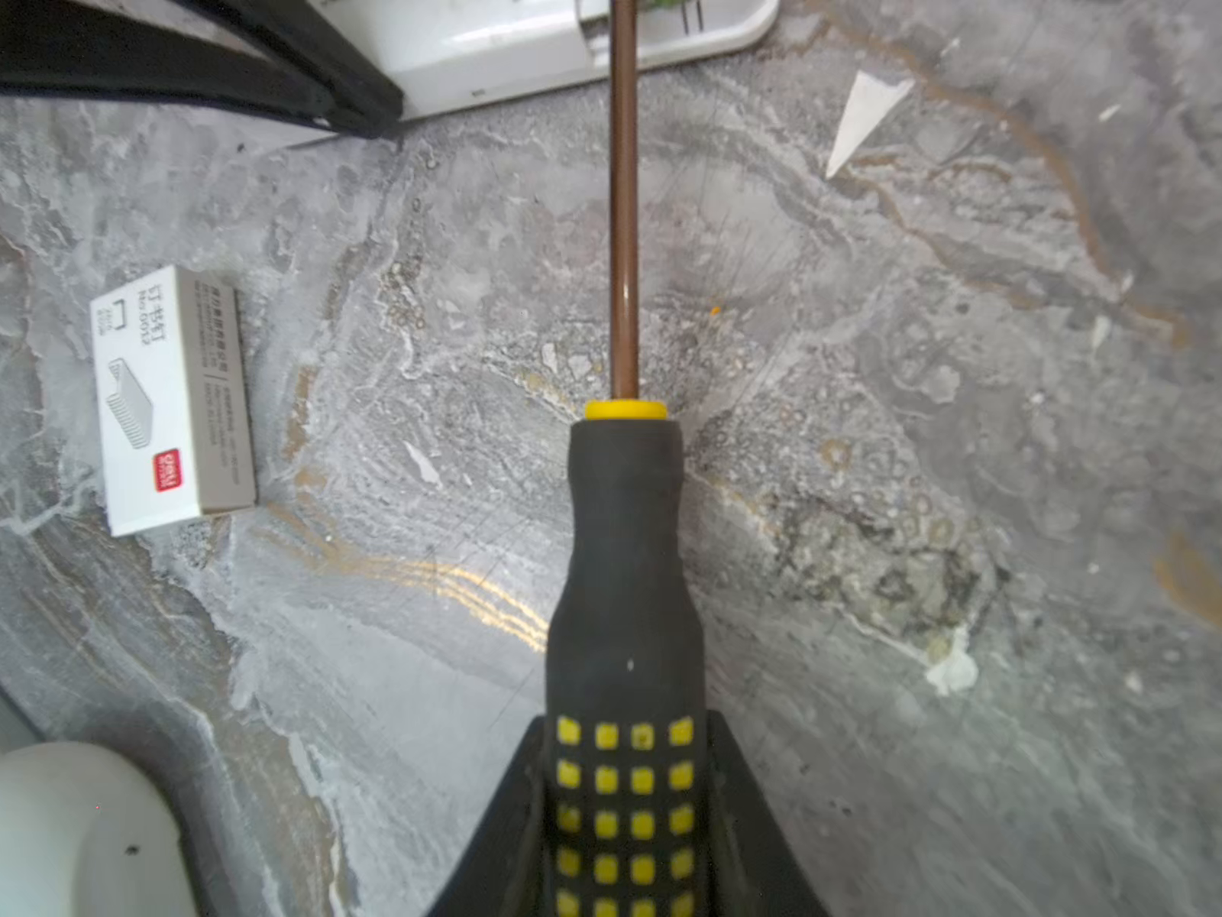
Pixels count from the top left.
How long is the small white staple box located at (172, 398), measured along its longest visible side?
57 mm

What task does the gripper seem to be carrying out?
The gripper seems to be holding or moving a screwdriver with a black and yellow handle.

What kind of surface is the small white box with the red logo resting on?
The small white box is on a grey marbled surface.

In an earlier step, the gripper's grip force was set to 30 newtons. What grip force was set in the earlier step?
30 newtons

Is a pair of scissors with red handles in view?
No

